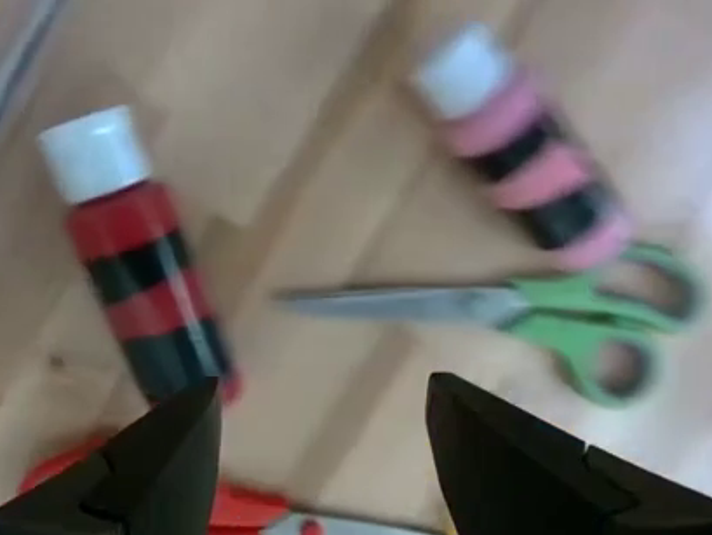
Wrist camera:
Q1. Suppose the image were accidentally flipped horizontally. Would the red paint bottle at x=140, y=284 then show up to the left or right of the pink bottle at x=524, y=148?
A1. Right.

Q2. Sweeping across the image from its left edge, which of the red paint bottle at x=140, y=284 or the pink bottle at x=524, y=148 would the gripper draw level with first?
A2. The red paint bottle.

